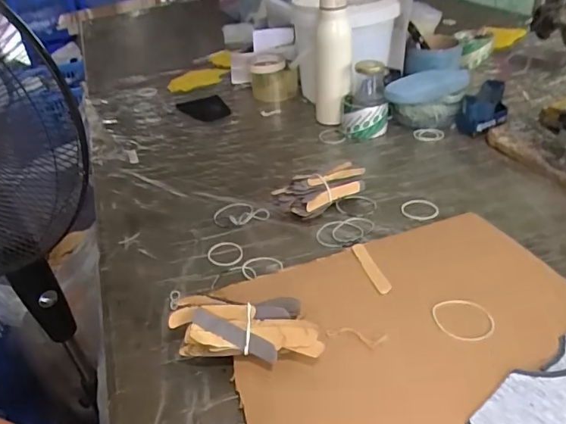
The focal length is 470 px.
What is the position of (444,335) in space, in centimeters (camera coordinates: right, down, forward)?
(15.7, 12.1, 47.8)

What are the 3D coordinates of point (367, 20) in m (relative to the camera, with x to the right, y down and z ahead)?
(0.150, -0.345, 0.868)

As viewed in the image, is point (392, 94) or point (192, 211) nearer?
point (192, 211)

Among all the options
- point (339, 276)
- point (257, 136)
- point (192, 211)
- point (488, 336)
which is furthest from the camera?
point (257, 136)

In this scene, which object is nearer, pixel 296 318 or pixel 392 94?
pixel 296 318

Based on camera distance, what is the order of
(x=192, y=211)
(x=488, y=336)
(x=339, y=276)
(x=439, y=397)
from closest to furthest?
(x=439, y=397), (x=488, y=336), (x=339, y=276), (x=192, y=211)

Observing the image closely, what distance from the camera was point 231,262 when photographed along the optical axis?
0.593 metres

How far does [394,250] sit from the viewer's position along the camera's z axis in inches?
23.16

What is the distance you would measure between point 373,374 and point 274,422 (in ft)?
0.338

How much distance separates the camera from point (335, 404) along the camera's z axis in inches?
16.67

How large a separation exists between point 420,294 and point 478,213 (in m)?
0.191

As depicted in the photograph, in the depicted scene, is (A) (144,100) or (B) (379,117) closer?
(B) (379,117)

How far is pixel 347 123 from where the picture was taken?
2.811 feet

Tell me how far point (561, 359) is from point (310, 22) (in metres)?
0.686

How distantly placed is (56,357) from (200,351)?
68.7cm

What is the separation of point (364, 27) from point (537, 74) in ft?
1.287

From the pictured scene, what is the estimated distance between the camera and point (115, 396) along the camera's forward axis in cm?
43.8

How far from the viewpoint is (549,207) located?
0.649 metres

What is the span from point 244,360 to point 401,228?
292mm

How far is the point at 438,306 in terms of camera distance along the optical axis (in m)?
0.508

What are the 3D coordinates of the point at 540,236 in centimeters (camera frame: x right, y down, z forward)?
(31.6, 3.0, 61.1)

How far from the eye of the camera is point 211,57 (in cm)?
129.3

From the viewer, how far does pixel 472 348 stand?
1.521 feet
